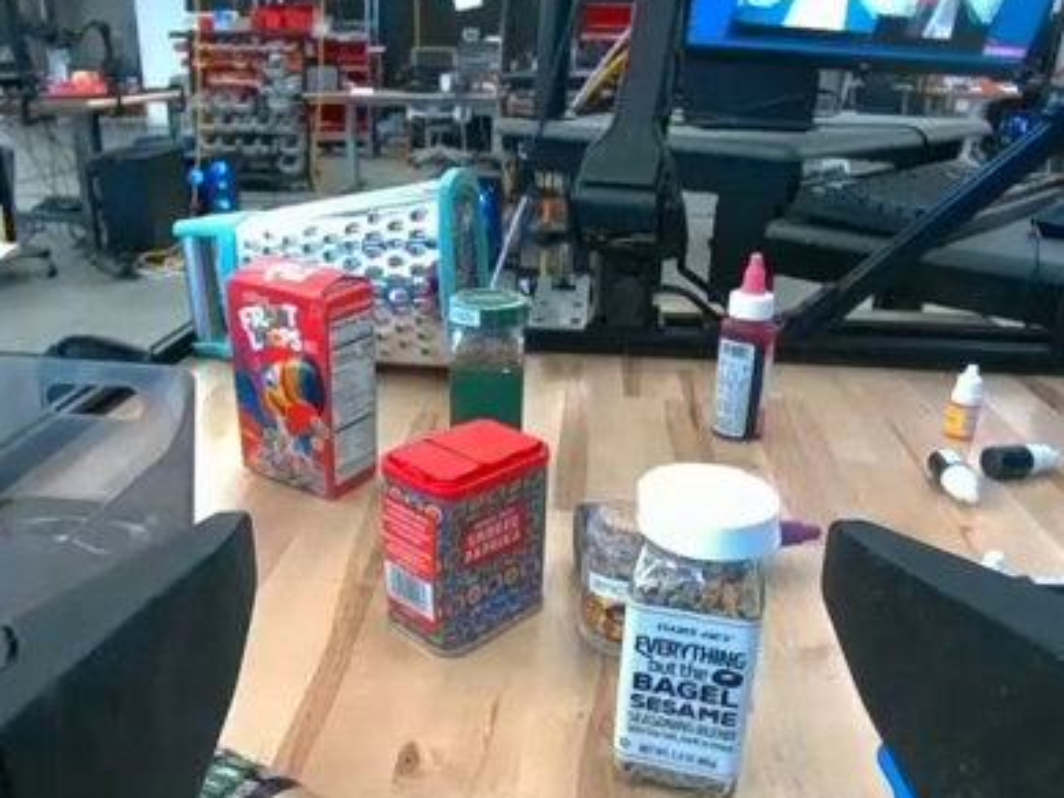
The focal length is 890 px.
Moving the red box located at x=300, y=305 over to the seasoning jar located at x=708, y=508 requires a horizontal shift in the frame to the right.
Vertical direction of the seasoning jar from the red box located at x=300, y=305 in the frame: down
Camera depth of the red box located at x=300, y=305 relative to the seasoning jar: farther.
